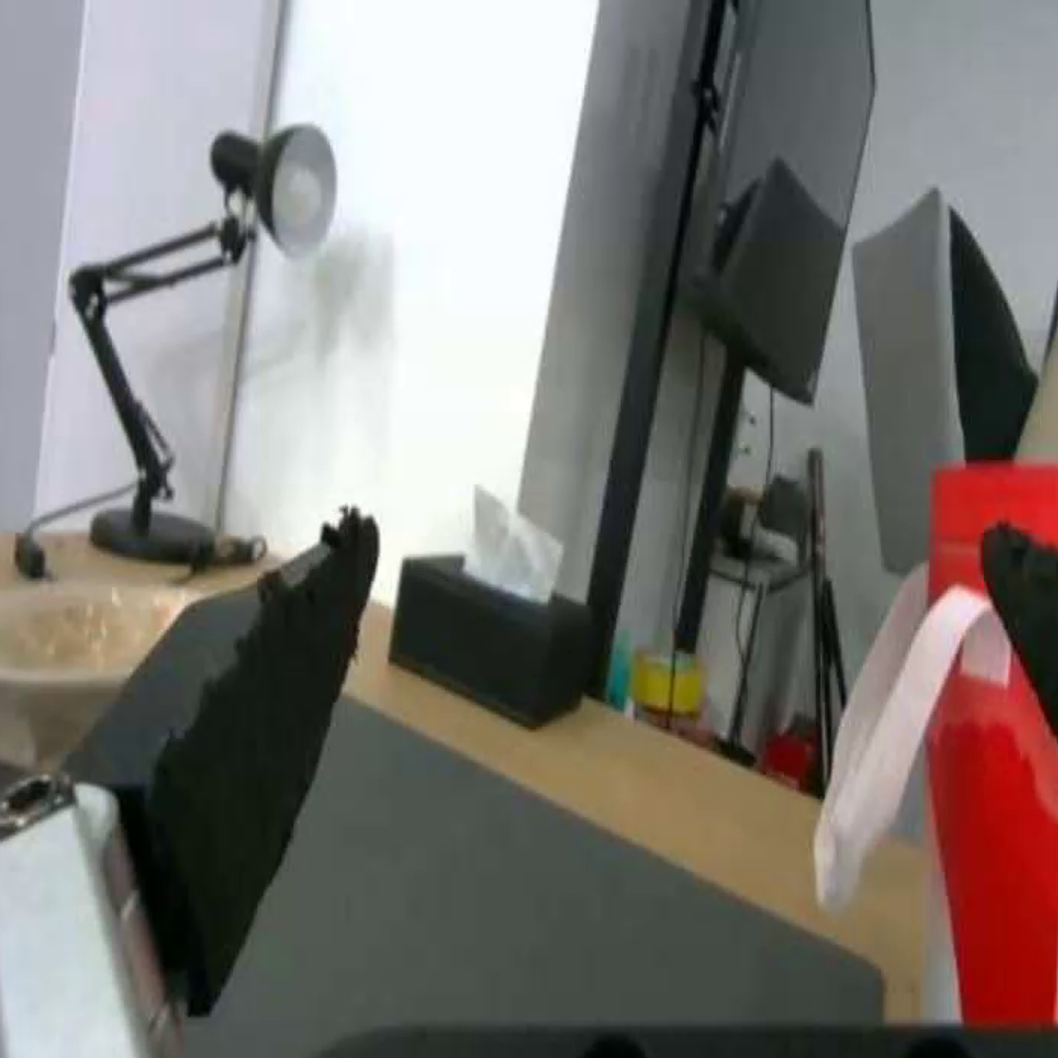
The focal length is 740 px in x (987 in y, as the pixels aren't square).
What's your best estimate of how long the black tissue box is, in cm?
23.2
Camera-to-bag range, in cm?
22.4
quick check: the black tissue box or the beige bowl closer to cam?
beige bowl
